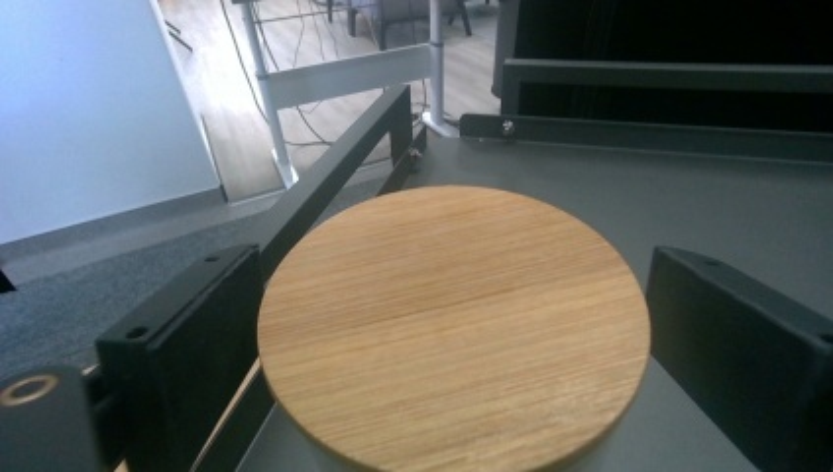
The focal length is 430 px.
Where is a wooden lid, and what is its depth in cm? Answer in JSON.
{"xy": [454, 337], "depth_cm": 6.8}
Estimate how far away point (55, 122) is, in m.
1.236
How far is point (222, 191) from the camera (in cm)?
157.6
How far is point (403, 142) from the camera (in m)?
0.273
